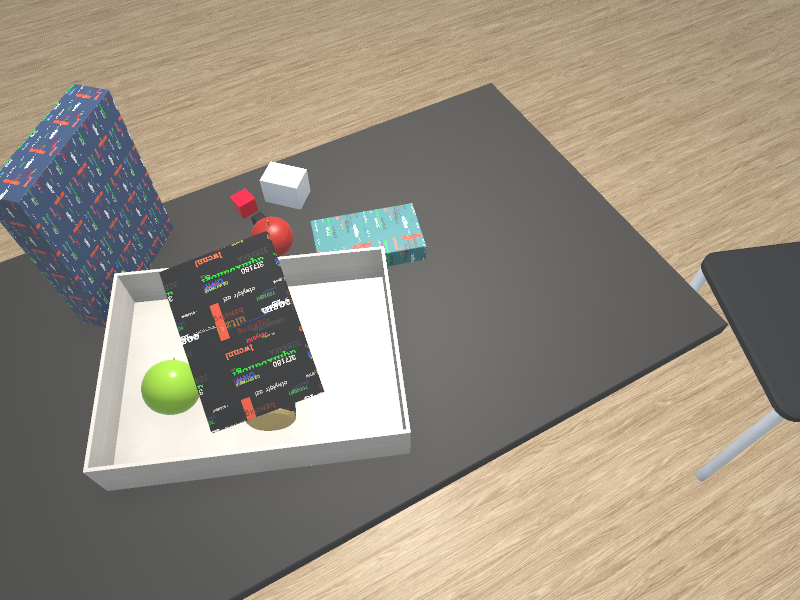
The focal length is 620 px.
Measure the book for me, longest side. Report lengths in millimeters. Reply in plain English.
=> It comes to about 219 mm.
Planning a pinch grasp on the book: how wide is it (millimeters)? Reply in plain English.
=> Approximately 152 mm.
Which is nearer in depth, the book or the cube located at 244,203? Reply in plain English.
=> The book, I think.
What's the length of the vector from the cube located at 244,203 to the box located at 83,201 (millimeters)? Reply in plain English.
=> It's about 278 mm.
